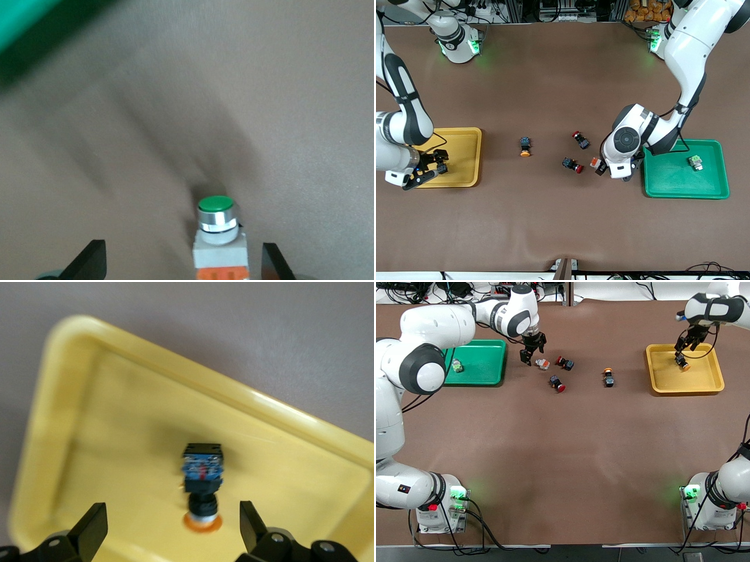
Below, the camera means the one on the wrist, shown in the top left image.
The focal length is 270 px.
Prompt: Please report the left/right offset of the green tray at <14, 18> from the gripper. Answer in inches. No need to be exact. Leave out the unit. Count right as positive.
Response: -4

